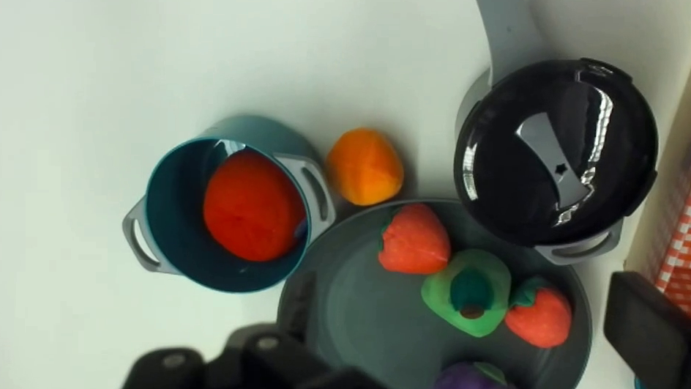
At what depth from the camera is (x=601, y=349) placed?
17.71 inches

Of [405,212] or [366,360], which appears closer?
[405,212]

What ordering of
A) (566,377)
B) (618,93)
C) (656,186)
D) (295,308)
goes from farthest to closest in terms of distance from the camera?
(566,377) → (656,186) → (618,93) → (295,308)

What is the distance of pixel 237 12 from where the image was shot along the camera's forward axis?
390 millimetres

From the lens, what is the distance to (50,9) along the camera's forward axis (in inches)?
16.02

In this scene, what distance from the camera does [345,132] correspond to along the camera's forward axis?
411 mm

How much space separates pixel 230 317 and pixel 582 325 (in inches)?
11.79

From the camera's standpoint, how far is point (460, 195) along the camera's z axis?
322mm

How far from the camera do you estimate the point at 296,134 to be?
1.354ft

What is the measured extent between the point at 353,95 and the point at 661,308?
0.299 m

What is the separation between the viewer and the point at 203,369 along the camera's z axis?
108 mm

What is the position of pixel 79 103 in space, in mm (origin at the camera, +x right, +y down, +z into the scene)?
(-209, -71, 432)

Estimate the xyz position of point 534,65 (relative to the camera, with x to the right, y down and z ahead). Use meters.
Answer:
(0.102, -0.069, 0.292)

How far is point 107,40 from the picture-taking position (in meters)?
0.410

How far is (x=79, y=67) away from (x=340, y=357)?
1.058ft

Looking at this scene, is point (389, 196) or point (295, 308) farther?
point (389, 196)

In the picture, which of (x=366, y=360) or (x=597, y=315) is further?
(x=366, y=360)

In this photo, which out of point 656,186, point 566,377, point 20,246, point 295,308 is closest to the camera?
point 295,308

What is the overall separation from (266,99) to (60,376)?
0.370 meters

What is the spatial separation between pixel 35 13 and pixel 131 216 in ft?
0.572

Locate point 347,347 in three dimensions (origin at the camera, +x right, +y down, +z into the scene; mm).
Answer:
(2, 139, 480)

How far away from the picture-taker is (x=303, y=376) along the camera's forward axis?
10.0 cm

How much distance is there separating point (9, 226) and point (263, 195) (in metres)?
0.272
